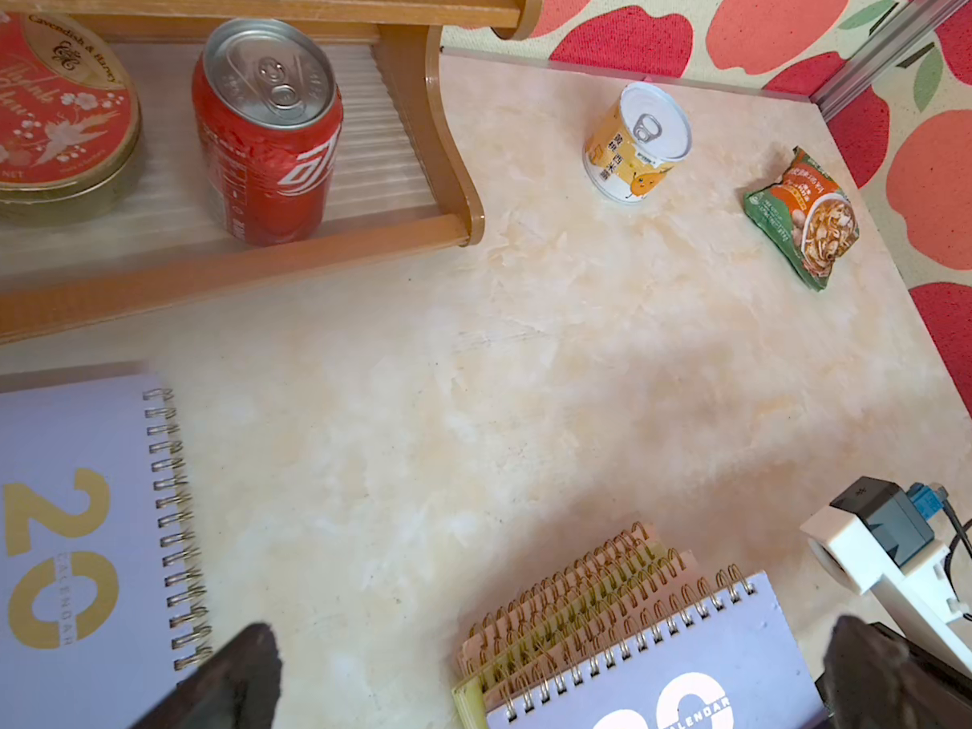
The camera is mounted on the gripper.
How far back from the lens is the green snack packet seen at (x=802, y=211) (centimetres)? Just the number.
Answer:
55.9
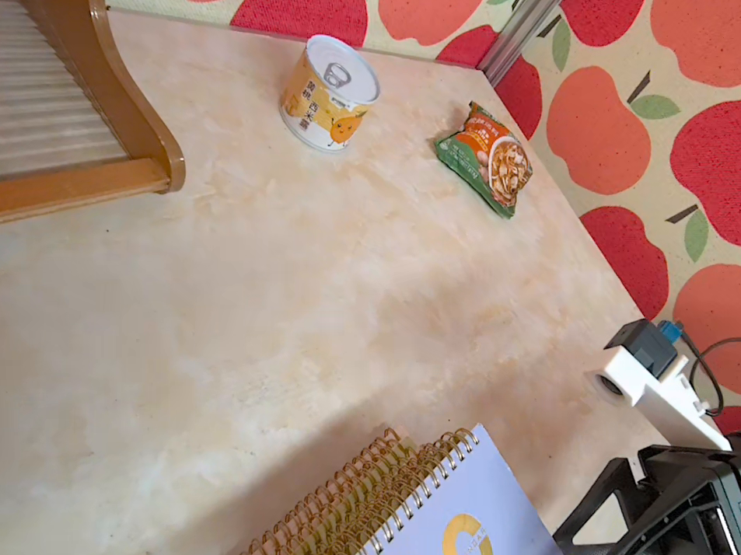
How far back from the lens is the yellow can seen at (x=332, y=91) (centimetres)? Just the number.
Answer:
44.8
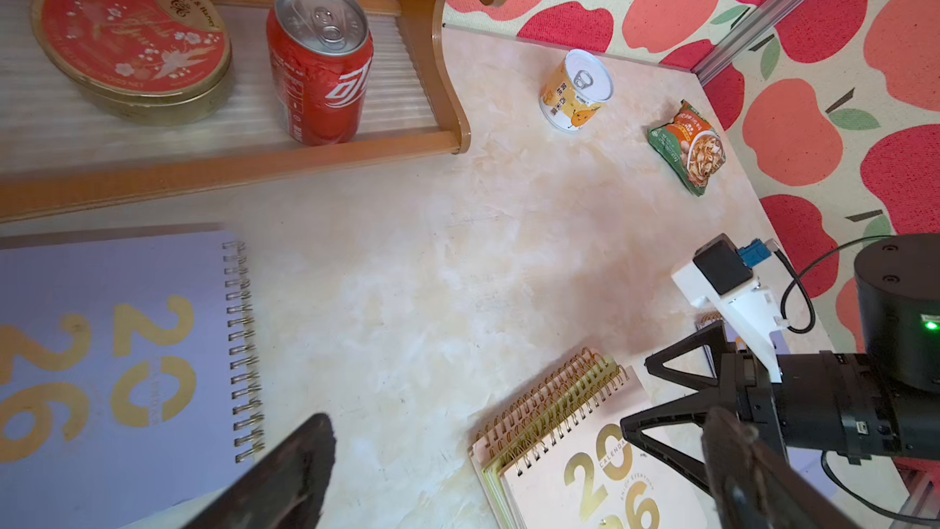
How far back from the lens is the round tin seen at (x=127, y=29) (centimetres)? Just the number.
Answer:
24.3
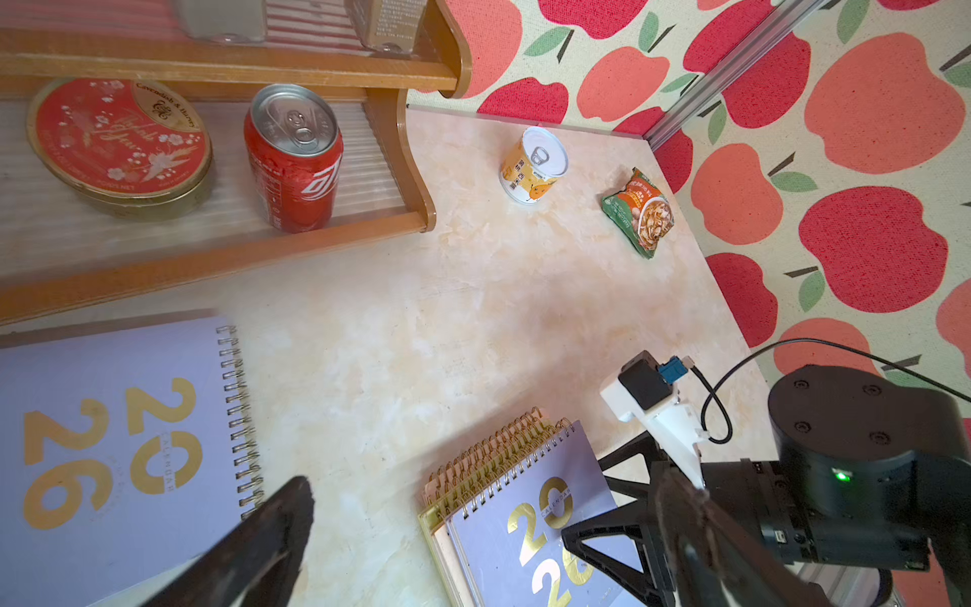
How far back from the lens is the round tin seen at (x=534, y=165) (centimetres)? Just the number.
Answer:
43.2
